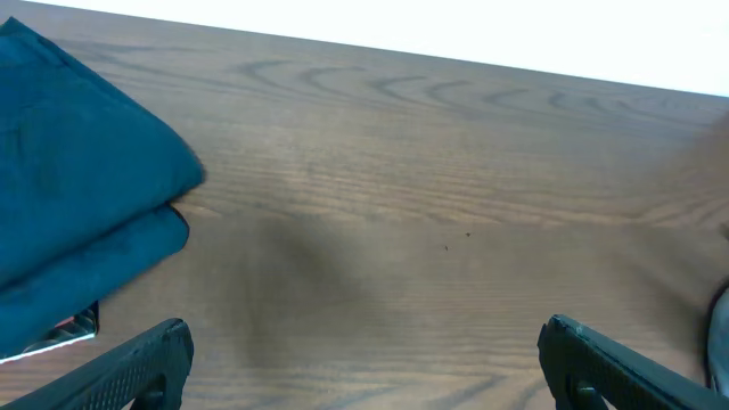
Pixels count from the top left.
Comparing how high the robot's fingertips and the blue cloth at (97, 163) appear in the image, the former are lower.
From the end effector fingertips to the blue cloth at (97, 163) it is 32.4 centimetres.
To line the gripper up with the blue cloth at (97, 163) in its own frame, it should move 23.0 centimetres to the left and 3.3 centimetres down.
